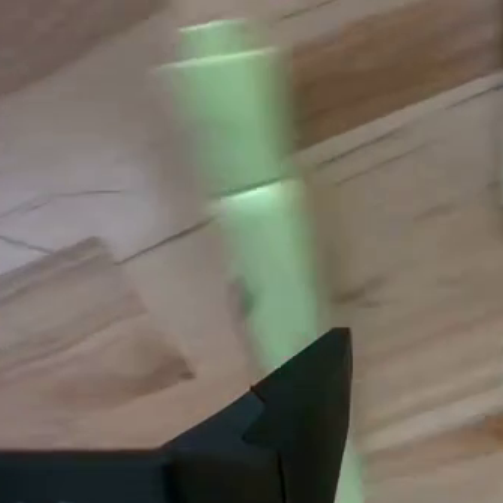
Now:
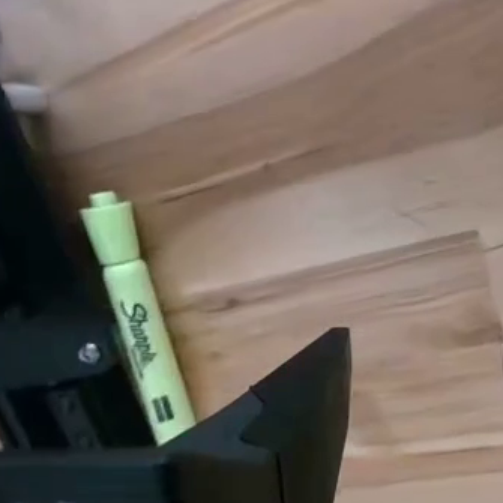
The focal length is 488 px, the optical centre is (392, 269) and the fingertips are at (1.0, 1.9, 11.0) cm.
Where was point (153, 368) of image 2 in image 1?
out of view
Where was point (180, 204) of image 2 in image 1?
out of view
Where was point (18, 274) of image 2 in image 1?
out of view
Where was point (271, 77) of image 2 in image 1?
out of view
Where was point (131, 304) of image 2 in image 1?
out of view
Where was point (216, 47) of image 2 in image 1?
out of view
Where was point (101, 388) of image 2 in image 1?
out of view
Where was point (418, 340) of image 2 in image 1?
[75, 400]
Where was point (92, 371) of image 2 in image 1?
out of view
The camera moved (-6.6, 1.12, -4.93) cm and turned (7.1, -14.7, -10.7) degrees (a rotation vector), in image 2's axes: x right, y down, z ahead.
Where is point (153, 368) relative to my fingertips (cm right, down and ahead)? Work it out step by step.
Match in image 1: out of view, so can't triangulate
Depth by eye ≈ 20.9 cm
Right of the camera = (x - centre x) · depth / focal length = (153 - 392) · 20.9 / 488 = -10.2 cm
Down from the camera = (y - centre y) · depth / focal length = (368 - 269) · 20.9 / 488 = 4.2 cm
From the fingertips = (right, down, depth) - fingertips = (-10.2, 4.2, 20.9) - (1.0, 1.9, 11.0) = (-11.2, 2.3, 9.9) cm
If I closed now, would that point be between the fingertips? no
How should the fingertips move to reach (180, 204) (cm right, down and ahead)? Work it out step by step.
Match in image 1: out of view, so can't triangulate
Depth by eye ≈ 20.0 cm
Right of the camera = (x - centre x) · depth / focal length = (180 - 392) · 20.0 / 488 = -8.7 cm
Down from the camera = (y - centre y) · depth / focal length = (204 - 269) · 20.0 / 488 = -2.7 cm
From the fingertips = (right, down, depth) - fingertips = (-8.7, -2.7, 20.0) - (1.0, 1.9, 11.0) = (-9.7, -4.6, 9.0) cm
If I closed now, would that point be between the fingertips? no
